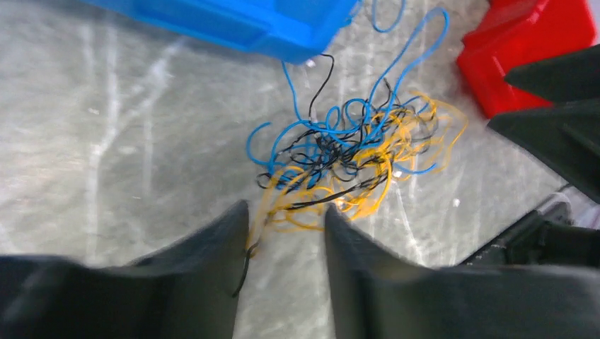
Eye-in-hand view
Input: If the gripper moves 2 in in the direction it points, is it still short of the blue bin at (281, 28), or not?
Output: Yep
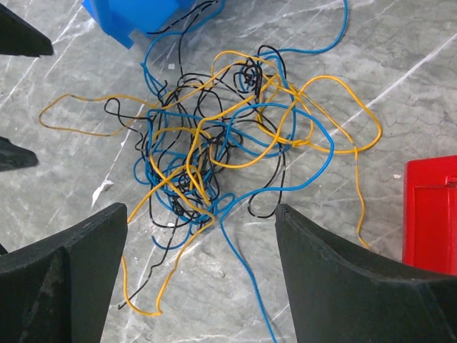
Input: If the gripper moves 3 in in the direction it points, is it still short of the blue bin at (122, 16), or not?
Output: Yep
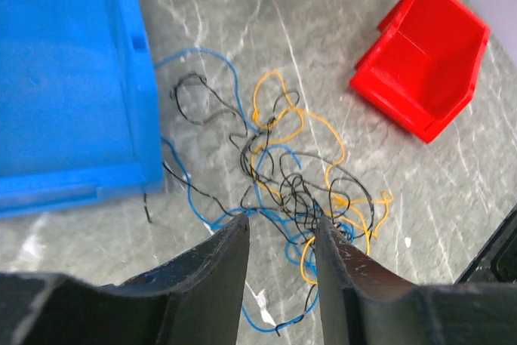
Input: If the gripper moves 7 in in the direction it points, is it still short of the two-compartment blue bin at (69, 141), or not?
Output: Nope
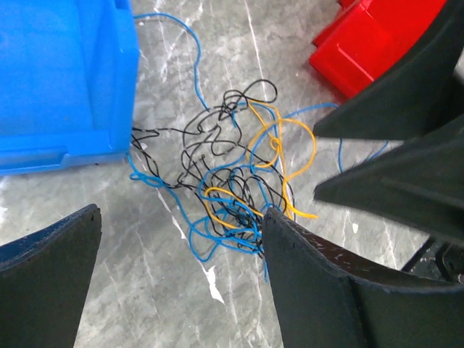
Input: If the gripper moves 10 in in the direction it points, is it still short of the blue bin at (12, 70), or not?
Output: Nope
